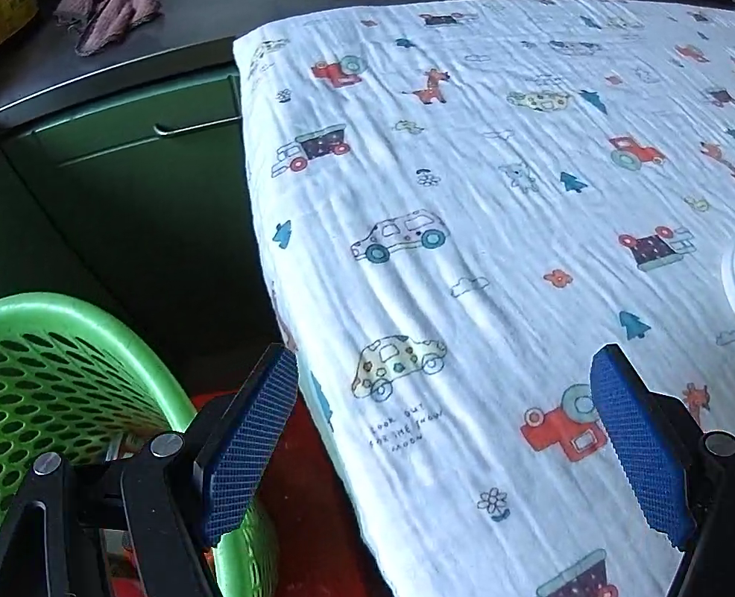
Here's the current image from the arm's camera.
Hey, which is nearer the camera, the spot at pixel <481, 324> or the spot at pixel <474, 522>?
The spot at pixel <474, 522>

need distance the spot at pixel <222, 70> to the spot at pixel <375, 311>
35.0cm

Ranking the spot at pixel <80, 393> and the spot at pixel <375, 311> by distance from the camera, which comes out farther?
The spot at pixel <80, 393>

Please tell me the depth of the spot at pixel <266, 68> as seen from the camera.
32.4cm

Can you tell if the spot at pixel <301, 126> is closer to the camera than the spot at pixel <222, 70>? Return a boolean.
True

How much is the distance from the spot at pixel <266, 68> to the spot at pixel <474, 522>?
33.5cm

